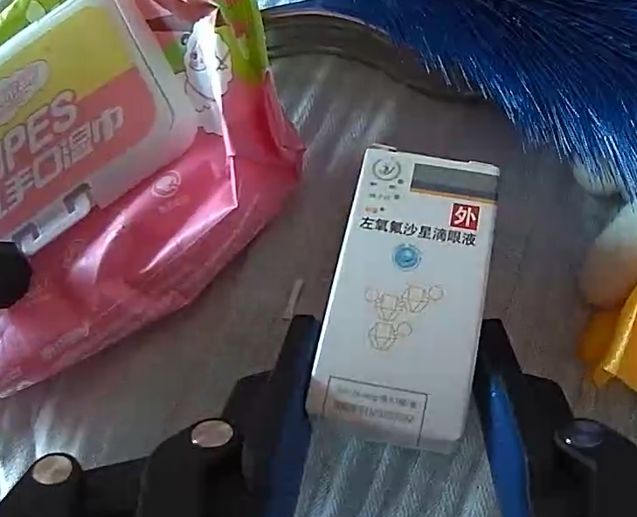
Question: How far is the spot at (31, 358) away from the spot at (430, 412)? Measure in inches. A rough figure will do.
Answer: 4 inches

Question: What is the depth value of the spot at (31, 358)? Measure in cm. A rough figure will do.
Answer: 13 centimetres

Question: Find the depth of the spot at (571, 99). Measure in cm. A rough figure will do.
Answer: 11 centimetres

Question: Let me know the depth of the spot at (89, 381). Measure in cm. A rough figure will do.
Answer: 14 centimetres

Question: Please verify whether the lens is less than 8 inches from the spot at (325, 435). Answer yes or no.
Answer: yes

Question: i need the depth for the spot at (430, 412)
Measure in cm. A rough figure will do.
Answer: 10 centimetres

